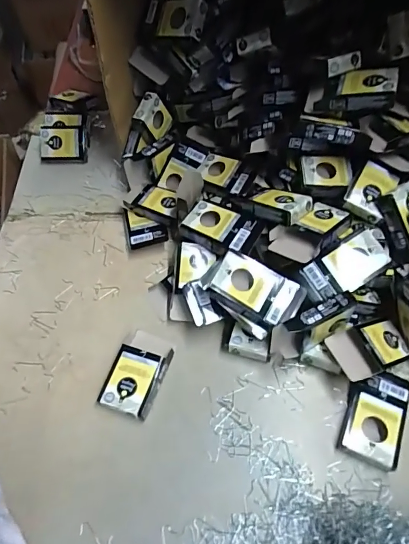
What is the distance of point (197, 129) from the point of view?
645mm

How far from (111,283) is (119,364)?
0.419 ft

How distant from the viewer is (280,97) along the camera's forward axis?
20.58 inches

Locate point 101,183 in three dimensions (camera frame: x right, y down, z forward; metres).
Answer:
(-0.169, -0.146, 0.663)

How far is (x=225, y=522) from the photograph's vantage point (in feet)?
1.301

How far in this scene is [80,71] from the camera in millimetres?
877

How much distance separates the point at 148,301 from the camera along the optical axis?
0.535m

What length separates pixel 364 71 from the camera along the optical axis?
46.6cm

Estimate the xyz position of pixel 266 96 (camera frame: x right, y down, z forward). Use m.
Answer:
(0.078, -0.219, 0.505)

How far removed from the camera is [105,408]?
1.487ft

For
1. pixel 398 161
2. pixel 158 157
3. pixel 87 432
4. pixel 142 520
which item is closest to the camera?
pixel 142 520

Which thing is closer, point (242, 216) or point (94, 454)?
point (94, 454)

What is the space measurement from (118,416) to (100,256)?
231 millimetres

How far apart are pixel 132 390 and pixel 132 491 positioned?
0.100 metres

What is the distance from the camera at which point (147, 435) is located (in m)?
0.442

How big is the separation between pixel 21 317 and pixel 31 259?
0.311 feet

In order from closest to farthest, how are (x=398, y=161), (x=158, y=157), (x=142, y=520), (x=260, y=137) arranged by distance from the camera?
1. (x=142, y=520)
2. (x=398, y=161)
3. (x=260, y=137)
4. (x=158, y=157)

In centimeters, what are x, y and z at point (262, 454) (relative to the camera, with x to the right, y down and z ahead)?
(6.1, 19.5, 43.1)

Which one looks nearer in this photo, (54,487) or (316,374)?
(54,487)

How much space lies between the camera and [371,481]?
41.6 centimetres

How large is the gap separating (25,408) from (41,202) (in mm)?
327

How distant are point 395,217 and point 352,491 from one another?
0.987ft

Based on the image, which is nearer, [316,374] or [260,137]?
[316,374]
